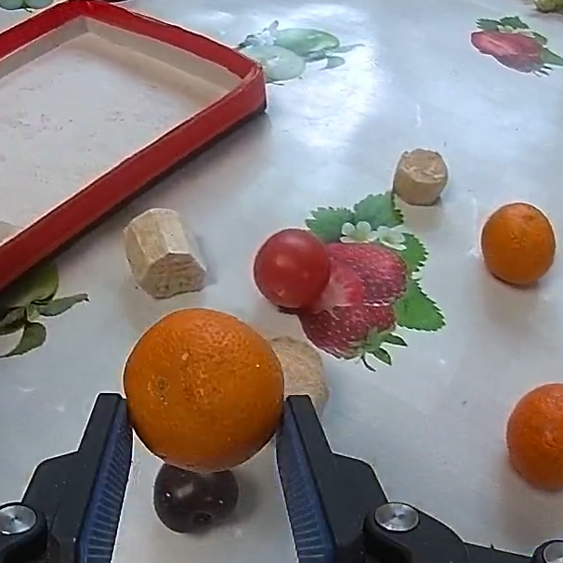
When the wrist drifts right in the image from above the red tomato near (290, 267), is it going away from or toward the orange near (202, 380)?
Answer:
away from
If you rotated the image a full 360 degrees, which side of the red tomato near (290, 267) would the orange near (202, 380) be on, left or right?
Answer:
left
